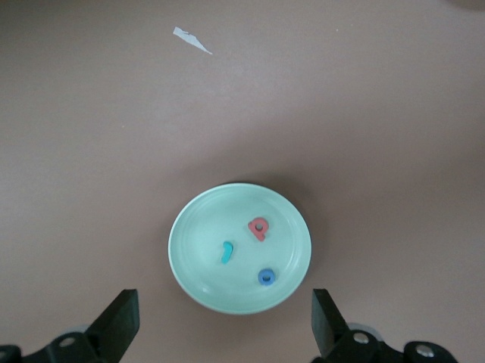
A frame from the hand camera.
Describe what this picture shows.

A round mint-green plate holding three small red and blue pieces sits on a plain beige-brown surface, with two black gripper fingers at the bottom and a small pale scrap near the top.

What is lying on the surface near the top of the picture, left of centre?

A small pale, pointed scrap

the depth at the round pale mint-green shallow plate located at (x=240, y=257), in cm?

43.0 centimeters

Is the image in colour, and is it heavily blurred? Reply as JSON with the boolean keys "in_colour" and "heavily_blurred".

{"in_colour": true, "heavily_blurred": false}

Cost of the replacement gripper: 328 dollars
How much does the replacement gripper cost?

328 dollars

